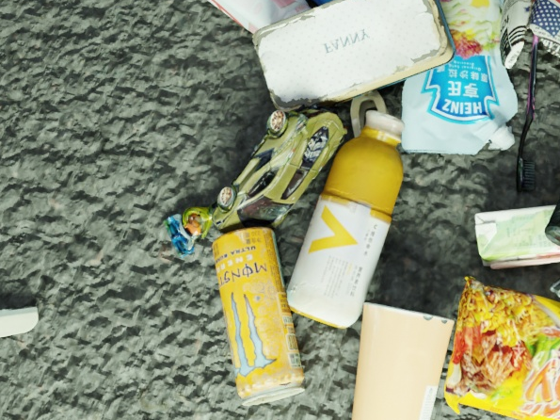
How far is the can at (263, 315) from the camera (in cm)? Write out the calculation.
Endpoints: (239, 229), (274, 401)
Real span: about 15.5 cm
Apparent span = sqrt((274 - 239)^2 + (401 - 229)^2) = 176 px
Focal length: about 860 px
Depth = focal length * real span / apparent span = 860 * 15.5 / 176 = 75.7 cm
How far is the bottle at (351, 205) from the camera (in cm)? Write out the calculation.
Endpoints: (388, 114), (317, 321)
Real span: about 19.5 cm
Apparent span = sqrt((388 - 317)^2 + (321 - 114)^2) = 219 px
Depth = focal length * real span / apparent span = 860 * 19.5 / 219 = 76.6 cm
